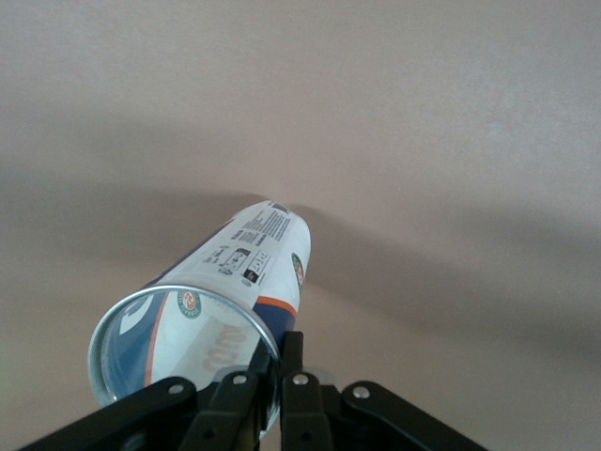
Question: Find the tennis can and give the pixel.
Answer: <254, 263>

